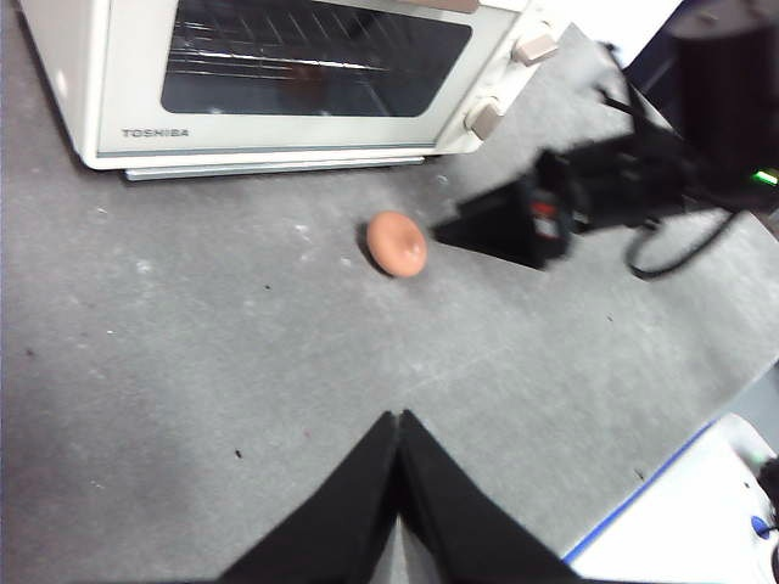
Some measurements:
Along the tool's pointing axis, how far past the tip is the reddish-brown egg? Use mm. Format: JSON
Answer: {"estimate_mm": 322}
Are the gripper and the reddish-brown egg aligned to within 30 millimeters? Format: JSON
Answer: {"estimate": false}
